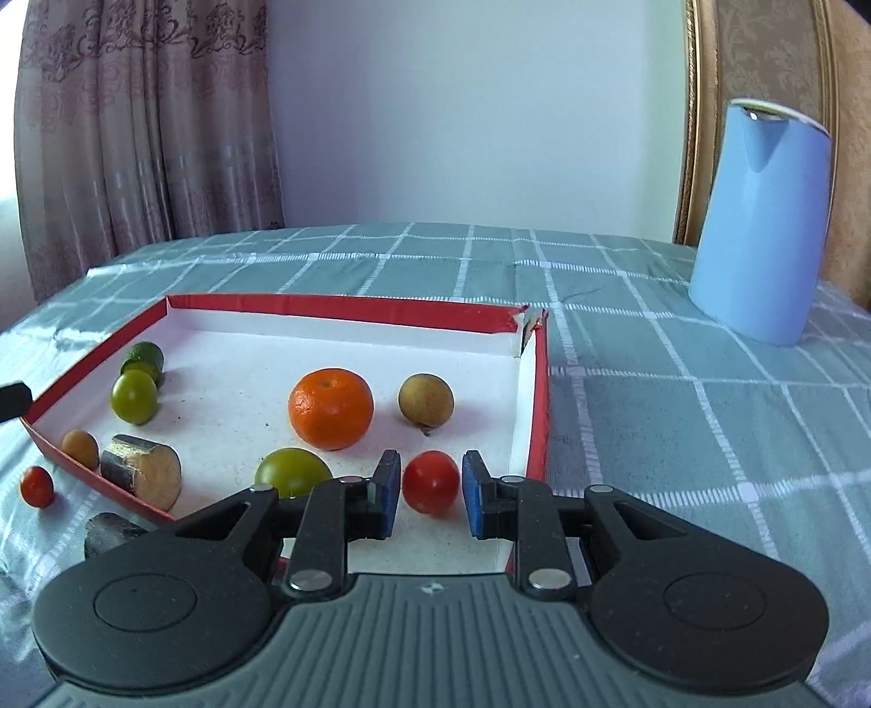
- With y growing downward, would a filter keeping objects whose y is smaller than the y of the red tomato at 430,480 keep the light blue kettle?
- yes
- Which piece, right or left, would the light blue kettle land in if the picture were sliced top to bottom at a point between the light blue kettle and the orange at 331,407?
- right
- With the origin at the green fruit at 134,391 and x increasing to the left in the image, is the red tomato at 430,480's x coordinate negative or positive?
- negative
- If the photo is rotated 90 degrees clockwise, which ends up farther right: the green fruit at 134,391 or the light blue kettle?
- the light blue kettle
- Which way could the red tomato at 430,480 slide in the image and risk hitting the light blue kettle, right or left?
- right
